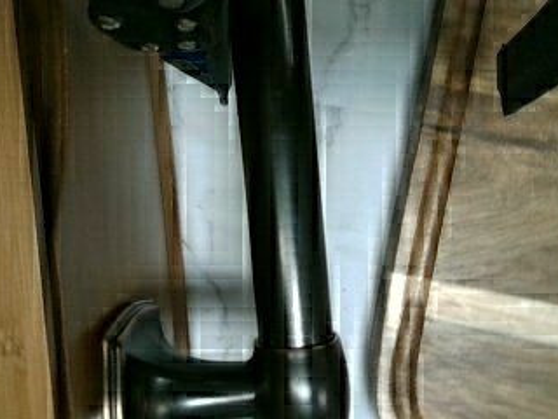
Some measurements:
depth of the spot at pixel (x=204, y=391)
5.8 in
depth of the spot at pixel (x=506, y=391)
8.4 in
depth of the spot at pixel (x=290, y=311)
5.8 in
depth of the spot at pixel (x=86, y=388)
4.9 in
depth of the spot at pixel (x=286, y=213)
5.8 in
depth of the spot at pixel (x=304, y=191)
5.8 in
